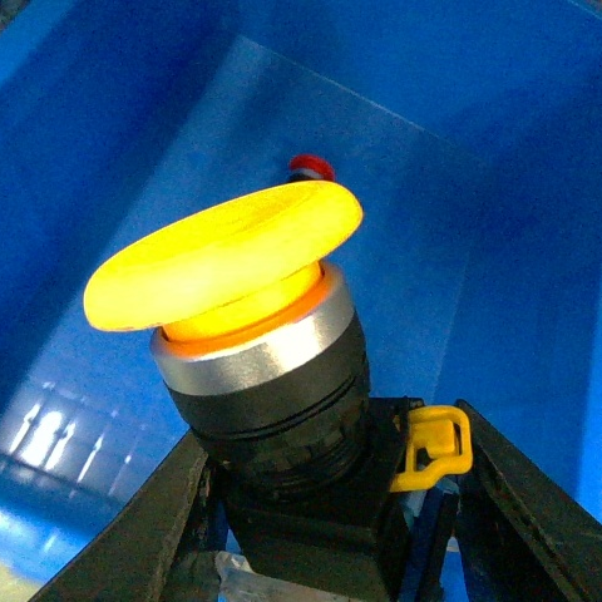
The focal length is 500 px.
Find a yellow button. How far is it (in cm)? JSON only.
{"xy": [211, 275], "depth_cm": 6.2}
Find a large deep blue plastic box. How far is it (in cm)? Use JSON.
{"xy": [478, 124], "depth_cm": 47.8}
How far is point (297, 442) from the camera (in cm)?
6.9
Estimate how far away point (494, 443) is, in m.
0.081
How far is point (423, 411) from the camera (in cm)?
8.4
